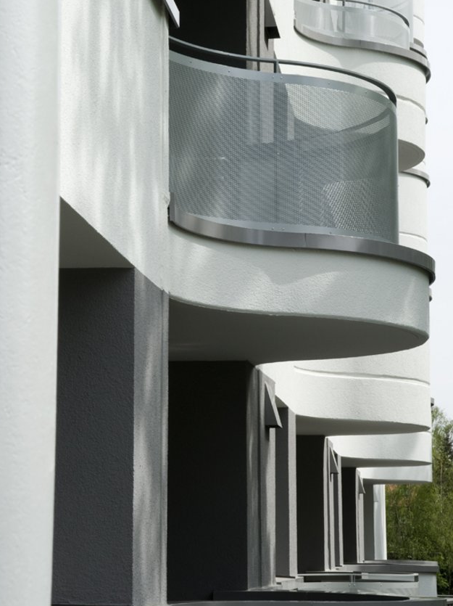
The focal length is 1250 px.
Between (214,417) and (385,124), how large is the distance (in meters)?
3.69

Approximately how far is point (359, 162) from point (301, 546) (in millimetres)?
14227

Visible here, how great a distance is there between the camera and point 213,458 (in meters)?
12.8

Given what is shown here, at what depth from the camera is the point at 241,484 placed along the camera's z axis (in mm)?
12701

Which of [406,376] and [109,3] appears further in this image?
[406,376]

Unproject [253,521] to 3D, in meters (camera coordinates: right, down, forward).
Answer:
(0.28, 2.27, 13.08)

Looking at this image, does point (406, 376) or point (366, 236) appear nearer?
point (366, 236)

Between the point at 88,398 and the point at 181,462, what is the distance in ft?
16.7

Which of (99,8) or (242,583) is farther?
(242,583)

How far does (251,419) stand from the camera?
13.1 meters

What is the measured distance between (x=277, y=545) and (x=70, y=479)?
34.4 feet

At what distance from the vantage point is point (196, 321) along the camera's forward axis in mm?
10241

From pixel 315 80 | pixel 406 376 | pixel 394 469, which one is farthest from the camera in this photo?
pixel 394 469

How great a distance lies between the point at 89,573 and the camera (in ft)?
25.8

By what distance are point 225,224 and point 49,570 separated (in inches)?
277

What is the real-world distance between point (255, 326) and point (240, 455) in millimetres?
2671

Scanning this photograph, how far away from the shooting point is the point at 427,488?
58.6 metres

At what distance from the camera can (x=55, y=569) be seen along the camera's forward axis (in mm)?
7872

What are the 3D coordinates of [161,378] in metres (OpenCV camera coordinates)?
(-0.45, 0.52, 8.62)

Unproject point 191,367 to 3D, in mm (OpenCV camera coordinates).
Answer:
(-362, 670, 13006)

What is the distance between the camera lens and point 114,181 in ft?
24.3

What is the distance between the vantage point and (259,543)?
44.5ft

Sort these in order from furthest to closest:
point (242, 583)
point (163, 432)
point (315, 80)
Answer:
1. point (242, 583)
2. point (315, 80)
3. point (163, 432)
